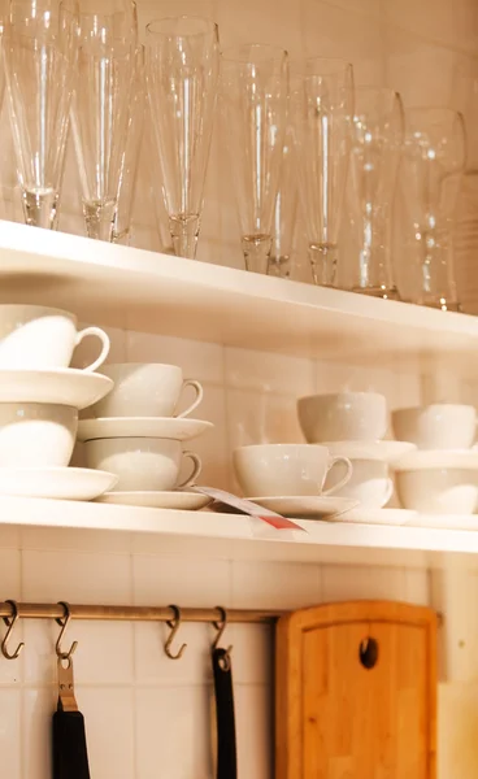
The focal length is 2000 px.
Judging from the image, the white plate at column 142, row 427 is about 0.15 metres long.
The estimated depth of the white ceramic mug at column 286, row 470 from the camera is 2.30 metres.
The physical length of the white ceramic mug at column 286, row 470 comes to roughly 0.13 metres.
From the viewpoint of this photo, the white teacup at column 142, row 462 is 2.18 metres away.
